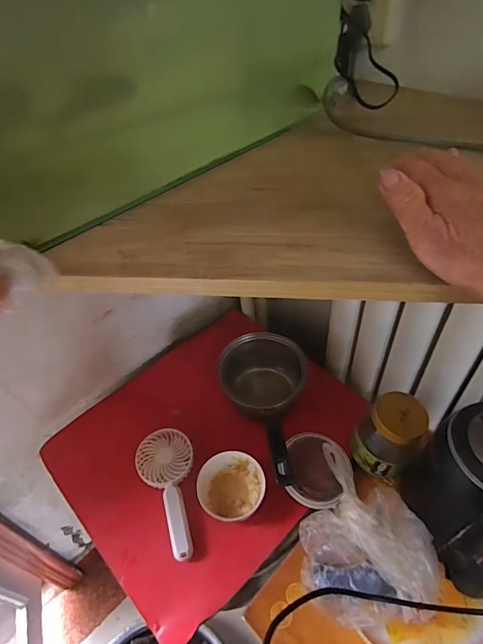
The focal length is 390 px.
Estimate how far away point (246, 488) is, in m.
0.629
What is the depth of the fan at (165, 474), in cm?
66.4
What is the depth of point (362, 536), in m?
0.503
